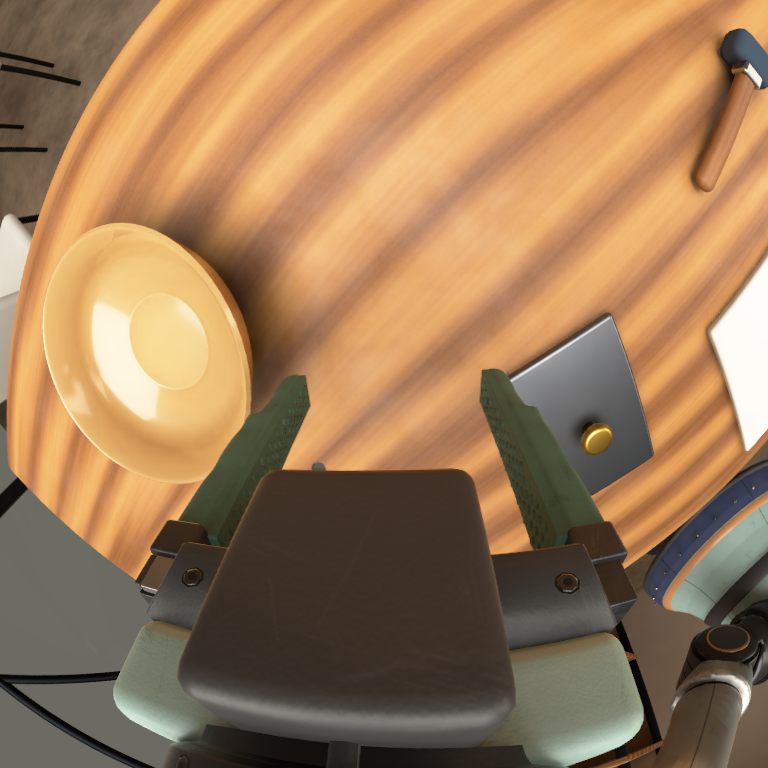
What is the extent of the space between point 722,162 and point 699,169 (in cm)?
2.0

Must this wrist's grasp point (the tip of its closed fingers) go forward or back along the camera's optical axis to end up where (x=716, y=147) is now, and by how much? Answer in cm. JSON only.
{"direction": "back", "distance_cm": 5.2}

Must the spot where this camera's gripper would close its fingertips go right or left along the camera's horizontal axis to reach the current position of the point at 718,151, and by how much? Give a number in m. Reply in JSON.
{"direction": "right", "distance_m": 0.194}

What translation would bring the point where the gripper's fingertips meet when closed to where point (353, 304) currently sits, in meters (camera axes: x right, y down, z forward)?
(-0.021, -0.044, 0.019)

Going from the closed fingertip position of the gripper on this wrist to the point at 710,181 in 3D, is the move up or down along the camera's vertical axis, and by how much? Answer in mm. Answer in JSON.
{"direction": "up", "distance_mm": 121}

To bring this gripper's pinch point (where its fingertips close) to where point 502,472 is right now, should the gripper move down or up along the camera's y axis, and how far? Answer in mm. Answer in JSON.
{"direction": "down", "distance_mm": 58}

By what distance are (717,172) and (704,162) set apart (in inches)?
0.41

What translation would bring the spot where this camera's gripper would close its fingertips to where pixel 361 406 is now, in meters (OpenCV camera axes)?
(-0.018, 0.011, 0.045)

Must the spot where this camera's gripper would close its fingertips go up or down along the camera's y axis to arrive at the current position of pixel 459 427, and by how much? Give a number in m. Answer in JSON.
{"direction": "down", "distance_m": 0.025}

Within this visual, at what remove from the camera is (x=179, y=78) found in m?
0.131

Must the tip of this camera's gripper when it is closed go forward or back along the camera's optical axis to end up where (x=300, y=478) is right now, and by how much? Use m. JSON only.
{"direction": "back", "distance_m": 0.120}

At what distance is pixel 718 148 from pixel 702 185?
0.030 metres

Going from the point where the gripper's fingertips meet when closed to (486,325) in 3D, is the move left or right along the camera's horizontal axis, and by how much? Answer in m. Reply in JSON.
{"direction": "right", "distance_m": 0.051}

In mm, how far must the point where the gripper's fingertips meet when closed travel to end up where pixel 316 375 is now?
58

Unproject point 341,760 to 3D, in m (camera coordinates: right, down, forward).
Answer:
(-0.004, 0.036, 0.021)

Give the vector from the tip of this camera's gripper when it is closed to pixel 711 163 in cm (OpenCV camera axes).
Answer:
(18.8, -13.2, -4.6)

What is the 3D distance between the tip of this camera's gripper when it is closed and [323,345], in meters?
0.053

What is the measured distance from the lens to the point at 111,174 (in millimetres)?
154

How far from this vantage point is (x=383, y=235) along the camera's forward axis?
17.2 centimetres

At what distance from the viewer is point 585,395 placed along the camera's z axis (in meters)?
0.198
